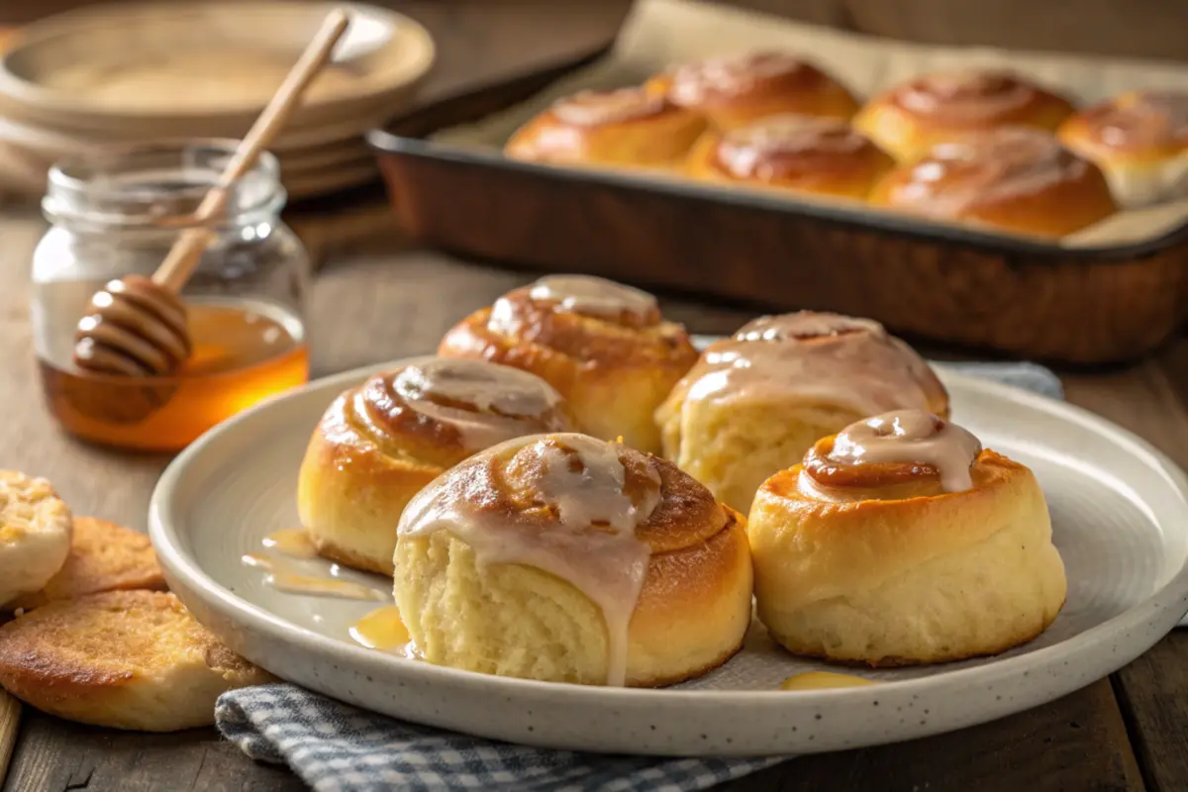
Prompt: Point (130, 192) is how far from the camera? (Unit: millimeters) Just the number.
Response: 790

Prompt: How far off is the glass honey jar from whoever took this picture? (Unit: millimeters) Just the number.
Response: 784

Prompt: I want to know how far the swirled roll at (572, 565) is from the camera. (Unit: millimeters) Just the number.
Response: 551

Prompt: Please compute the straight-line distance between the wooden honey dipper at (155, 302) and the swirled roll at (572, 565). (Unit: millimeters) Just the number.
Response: 236

